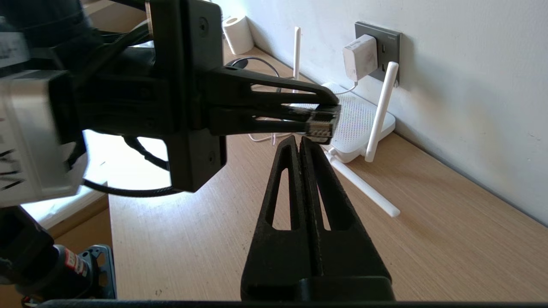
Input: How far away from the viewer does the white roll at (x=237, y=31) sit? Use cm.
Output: 86.9 cm
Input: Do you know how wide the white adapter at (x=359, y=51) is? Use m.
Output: 0.053 m
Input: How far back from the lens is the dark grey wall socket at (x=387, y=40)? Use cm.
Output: 39.5 cm
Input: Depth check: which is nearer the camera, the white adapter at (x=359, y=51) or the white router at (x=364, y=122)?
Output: The white adapter
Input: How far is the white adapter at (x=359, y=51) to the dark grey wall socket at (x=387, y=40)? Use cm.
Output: 4.1 cm
